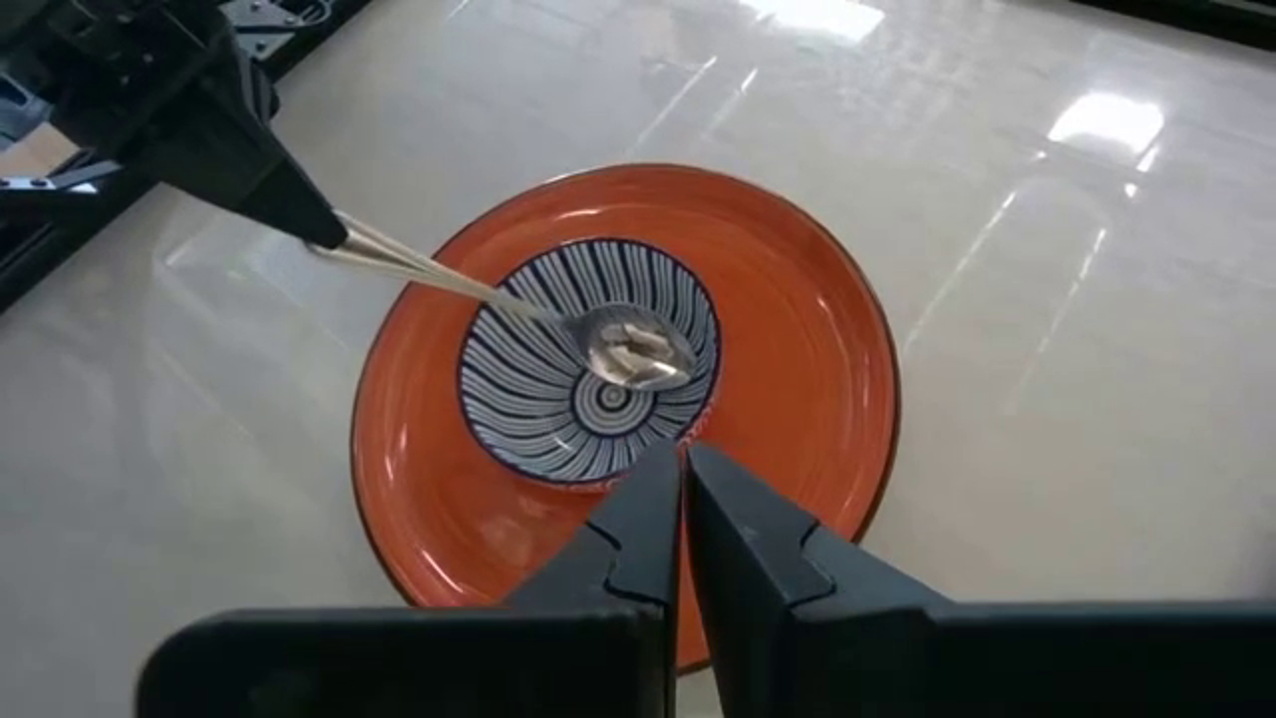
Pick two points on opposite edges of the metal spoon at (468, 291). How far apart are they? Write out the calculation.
Actual size ≈ 15.9 cm
Endpoints: (338, 248), (692, 366)
Size in the image = √((692 − 338)² + (366 − 248)²) = 373 px
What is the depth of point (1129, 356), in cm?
30.1
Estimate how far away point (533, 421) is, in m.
0.312
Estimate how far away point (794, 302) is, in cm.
32.9
